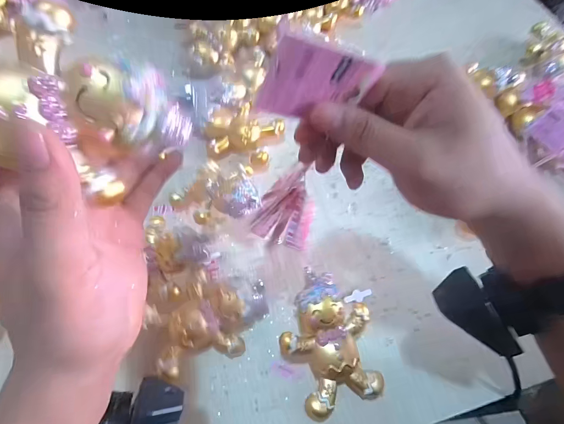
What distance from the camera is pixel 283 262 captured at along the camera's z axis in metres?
0.358

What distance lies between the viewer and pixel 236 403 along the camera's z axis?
0.295 m

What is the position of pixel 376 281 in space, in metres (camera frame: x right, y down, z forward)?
(0.102, 0.075, 0.354)

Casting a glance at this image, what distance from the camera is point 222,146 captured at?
414mm

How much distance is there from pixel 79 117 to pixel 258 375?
0.264 metres

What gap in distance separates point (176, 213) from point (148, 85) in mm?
253

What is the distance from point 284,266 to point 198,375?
0.439 ft

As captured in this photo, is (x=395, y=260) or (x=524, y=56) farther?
(x=524, y=56)

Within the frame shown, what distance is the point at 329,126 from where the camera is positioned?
0.602 feet

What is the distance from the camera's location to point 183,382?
0.989ft

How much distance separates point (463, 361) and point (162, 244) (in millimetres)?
314

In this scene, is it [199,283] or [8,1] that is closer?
[199,283]

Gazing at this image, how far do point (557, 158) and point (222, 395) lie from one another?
48.3 centimetres

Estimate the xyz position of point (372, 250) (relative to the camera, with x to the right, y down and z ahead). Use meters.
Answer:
(0.103, 0.044, 0.374)

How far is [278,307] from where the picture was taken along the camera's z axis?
0.338 m

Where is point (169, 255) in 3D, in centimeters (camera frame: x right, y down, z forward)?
(-10.7, 4.1, 30.9)

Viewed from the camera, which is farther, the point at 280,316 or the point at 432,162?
the point at 280,316

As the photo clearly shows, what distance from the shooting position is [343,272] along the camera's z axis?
357mm

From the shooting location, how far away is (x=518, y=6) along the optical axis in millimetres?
554

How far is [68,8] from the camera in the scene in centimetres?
52.6

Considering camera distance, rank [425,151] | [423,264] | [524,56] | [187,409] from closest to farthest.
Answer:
1. [425,151]
2. [187,409]
3. [423,264]
4. [524,56]

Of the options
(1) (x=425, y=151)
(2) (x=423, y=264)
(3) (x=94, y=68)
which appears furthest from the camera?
(2) (x=423, y=264)

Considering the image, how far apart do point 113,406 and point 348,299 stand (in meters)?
0.226
